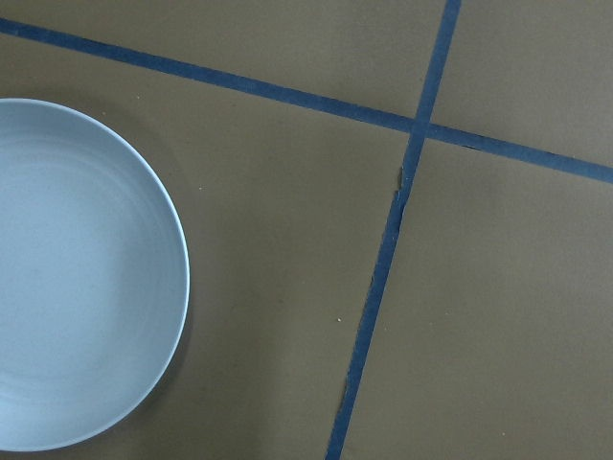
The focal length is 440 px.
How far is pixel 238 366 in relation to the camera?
312 mm

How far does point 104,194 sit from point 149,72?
0.090 m

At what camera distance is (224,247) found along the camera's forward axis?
1.015 ft

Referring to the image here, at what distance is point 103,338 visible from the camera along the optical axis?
307 mm

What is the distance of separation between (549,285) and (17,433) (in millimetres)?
375

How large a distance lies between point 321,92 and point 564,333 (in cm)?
23.6

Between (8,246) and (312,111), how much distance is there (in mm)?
230

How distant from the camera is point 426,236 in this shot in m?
0.305

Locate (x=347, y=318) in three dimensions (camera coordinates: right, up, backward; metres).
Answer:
(0.028, -0.063, -0.309)

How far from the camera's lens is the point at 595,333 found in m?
0.305

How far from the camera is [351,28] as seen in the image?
0.990 feet

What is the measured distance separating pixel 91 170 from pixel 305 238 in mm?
153

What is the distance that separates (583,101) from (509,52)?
0.061 metres

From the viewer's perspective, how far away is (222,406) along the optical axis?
1.028 ft

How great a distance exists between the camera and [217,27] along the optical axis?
0.304 m

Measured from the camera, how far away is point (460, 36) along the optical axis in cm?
30.0

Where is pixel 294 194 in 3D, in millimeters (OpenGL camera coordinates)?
(-9, 24, -307)

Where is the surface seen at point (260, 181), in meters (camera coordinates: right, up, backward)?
(-0.033, 0.033, -0.307)
